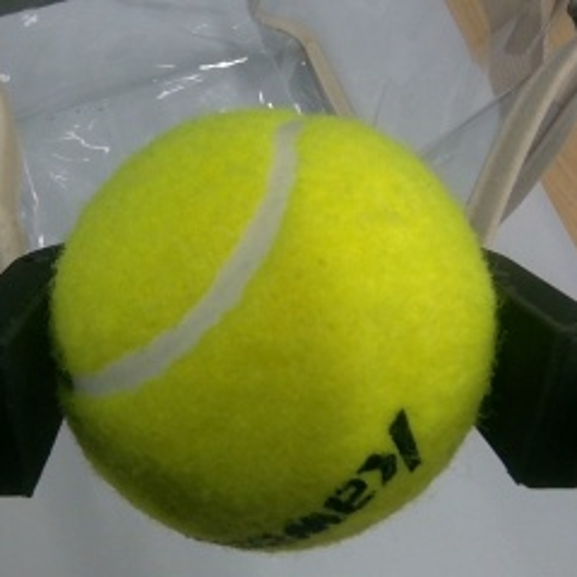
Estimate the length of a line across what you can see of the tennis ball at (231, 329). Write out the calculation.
True span ≈ 6.6 cm
Edge pixels: (51, 329), (496, 329)
Span in pixels = 496 − 51 = 445 px
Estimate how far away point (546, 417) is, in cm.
7.6
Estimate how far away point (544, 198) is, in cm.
33.3
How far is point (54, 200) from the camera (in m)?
0.341
